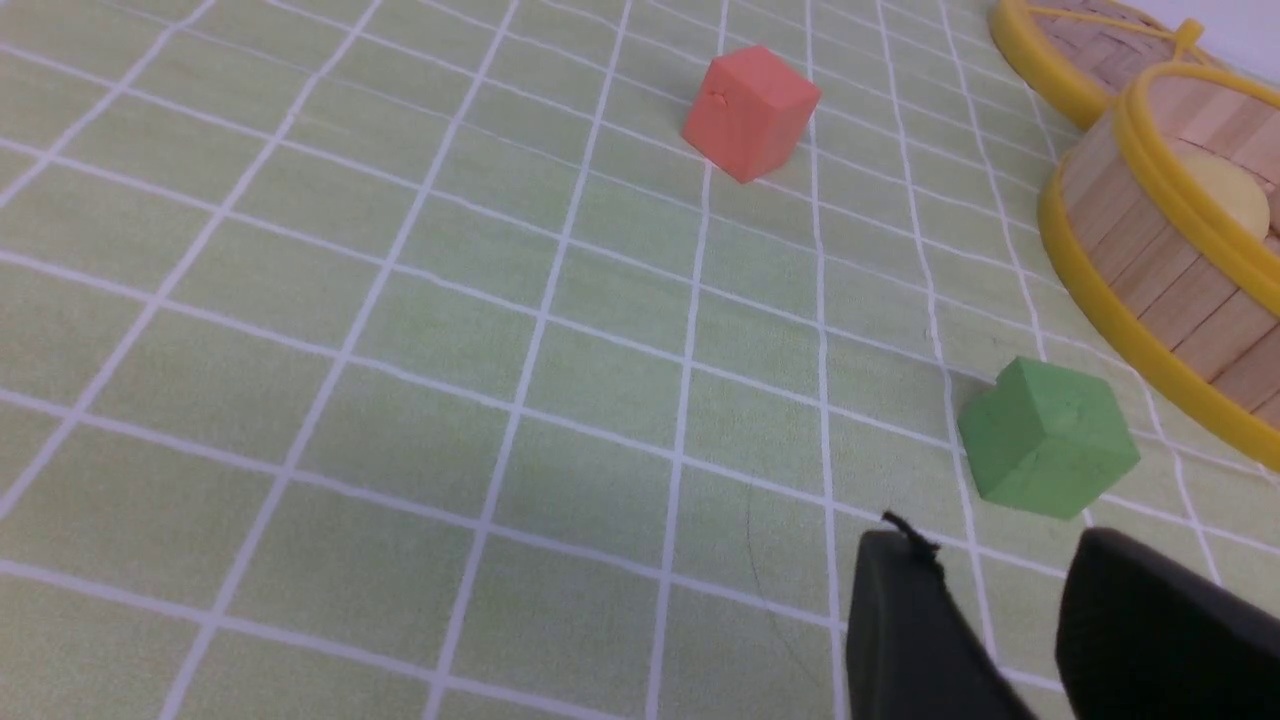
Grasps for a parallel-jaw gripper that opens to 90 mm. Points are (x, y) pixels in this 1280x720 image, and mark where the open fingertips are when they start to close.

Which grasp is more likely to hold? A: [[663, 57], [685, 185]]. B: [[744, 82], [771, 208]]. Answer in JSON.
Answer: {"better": "B", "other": "slips"}

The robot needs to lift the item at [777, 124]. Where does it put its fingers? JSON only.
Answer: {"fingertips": [[690, 94], [793, 176]]}

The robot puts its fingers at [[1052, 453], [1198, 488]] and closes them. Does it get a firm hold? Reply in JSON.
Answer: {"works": false, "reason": "finger_hits_object"}

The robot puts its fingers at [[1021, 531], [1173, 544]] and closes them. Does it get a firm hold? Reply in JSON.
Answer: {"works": false, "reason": "slips"}

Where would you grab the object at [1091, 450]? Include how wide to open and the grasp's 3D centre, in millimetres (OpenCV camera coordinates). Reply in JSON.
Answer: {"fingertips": [[938, 390], [1116, 515]], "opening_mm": 67, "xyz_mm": [124, 26, 297]}

